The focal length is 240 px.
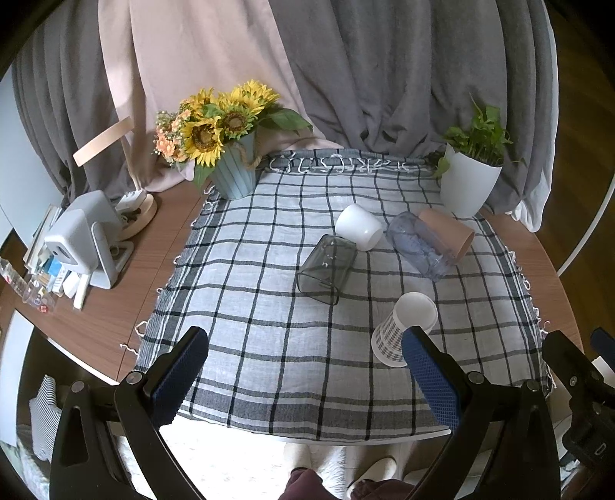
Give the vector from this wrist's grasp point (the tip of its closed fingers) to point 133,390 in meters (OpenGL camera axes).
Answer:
(-0.057, -0.009, 0.076)

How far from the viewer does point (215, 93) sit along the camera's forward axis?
0.452 meters

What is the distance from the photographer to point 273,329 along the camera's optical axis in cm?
33.0

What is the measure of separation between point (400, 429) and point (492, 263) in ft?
1.180

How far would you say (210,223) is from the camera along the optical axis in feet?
1.619

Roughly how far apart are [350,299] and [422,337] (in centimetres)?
26.3

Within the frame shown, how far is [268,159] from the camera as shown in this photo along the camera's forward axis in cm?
59.9

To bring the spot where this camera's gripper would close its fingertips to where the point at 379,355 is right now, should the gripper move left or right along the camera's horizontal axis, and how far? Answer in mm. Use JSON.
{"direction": "right", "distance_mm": 99}

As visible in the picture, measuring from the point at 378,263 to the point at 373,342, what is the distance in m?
0.145

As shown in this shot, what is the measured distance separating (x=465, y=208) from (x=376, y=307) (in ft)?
1.119

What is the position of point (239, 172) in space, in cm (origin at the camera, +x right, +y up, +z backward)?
(-14.5, 19.9, -48.8)

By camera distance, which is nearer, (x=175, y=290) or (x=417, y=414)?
(x=417, y=414)

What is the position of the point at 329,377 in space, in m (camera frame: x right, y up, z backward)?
(0.032, -0.151, -0.278)

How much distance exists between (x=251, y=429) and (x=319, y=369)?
0.123m

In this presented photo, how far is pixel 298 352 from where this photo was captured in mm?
305

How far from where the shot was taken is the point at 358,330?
12.55 inches

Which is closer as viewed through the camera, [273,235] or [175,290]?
[175,290]

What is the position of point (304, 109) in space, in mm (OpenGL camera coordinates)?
(-1, 415, -550)

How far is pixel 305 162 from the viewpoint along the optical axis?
0.595 meters

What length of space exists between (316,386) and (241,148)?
17.61 inches

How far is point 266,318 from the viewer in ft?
1.121

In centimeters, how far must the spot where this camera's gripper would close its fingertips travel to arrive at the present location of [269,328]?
21.6

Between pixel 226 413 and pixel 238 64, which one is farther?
pixel 238 64

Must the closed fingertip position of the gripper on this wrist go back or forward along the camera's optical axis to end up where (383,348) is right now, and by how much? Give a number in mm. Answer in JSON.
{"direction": "forward", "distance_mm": 141}

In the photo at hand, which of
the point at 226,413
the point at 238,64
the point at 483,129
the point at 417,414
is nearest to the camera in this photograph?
the point at 417,414

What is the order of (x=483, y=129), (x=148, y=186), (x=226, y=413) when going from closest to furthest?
(x=226, y=413), (x=483, y=129), (x=148, y=186)

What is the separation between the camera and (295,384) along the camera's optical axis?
0.905ft
